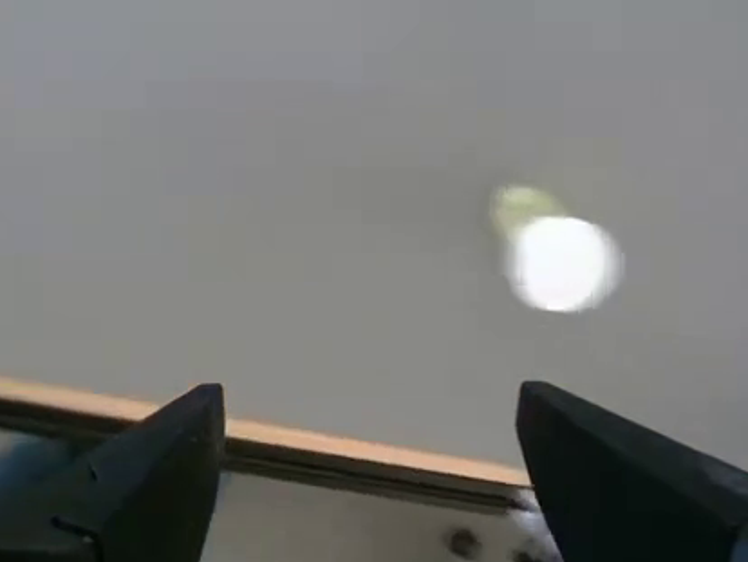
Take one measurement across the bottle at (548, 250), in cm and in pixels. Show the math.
Actual span ≈ 2.6 cm
Edges: (518, 297), (571, 215)
Span in the image = √((571 - 518)² + (297 - 215)²) = 98 px
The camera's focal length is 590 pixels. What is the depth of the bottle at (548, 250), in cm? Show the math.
Depth = focal length × actual span / span in the image = 590 × 2.6 / 98 = 15.7 cm
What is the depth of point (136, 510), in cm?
6.9
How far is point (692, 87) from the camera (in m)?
0.19
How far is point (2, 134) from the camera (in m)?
0.22
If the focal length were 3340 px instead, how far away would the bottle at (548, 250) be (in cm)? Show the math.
Depth = focal length × actual span / span in the image = 3340 × 2.6 / 98 = 88.6 cm
